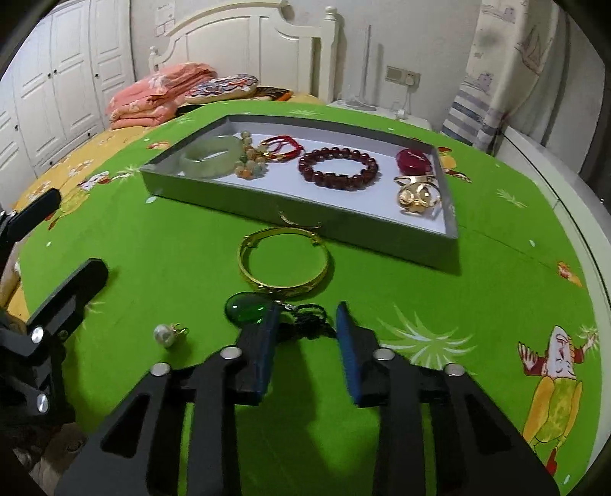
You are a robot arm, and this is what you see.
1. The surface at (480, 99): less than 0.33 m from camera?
nope
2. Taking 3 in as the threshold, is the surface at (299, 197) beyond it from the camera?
yep
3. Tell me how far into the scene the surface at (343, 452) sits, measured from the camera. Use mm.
The depth is 80 mm.
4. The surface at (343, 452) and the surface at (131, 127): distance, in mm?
Approximately 1658 mm.
